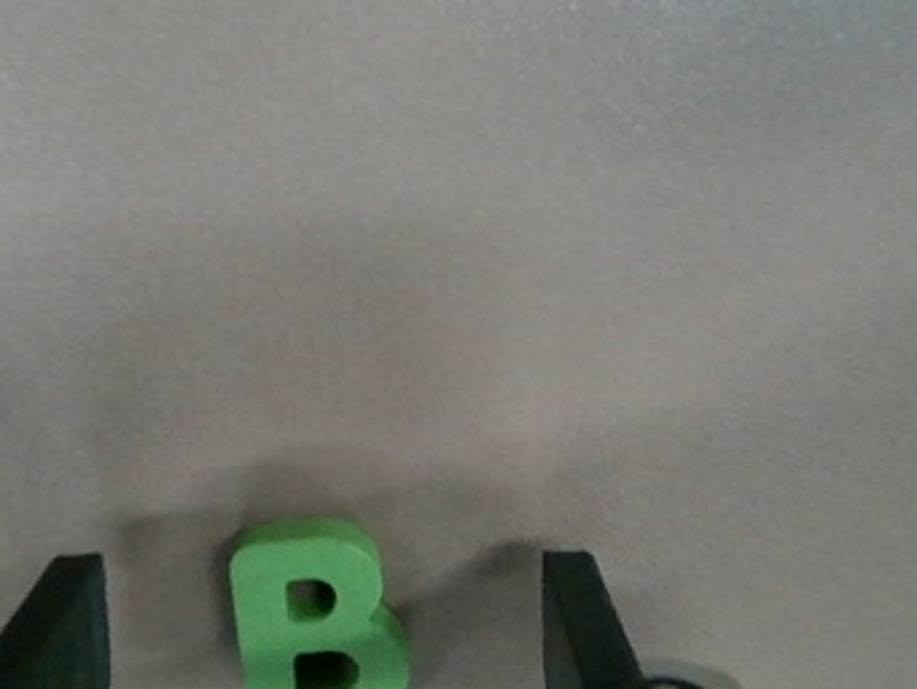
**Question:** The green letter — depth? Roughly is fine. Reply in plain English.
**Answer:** It's about 15 cm away.

